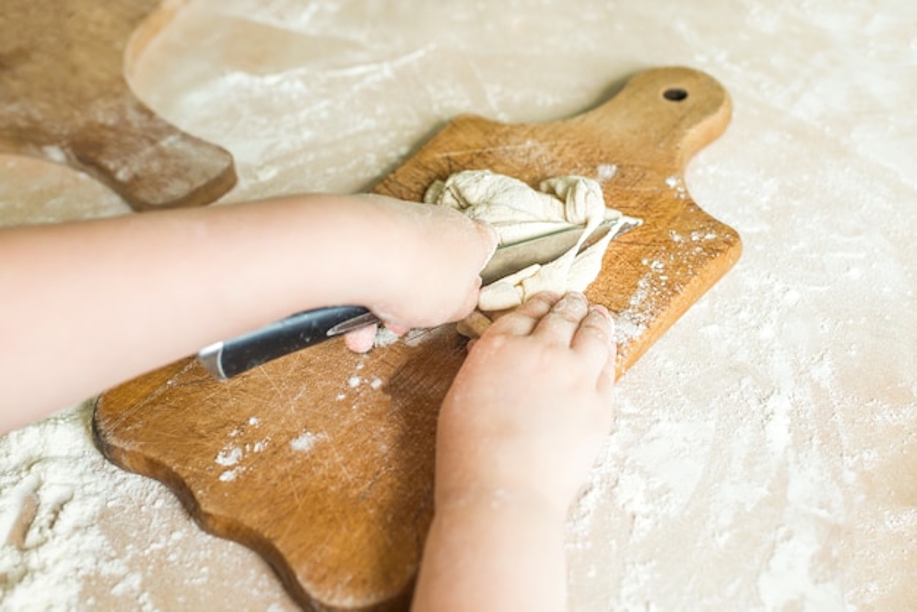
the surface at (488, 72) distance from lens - 871 millimetres.
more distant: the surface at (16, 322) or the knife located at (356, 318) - The knife located at (356, 318).
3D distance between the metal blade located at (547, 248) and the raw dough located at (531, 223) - 15 millimetres.
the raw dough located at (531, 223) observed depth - 657 millimetres.
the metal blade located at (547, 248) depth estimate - 655 millimetres.
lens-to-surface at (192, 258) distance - 532 millimetres.
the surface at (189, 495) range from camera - 594 millimetres.
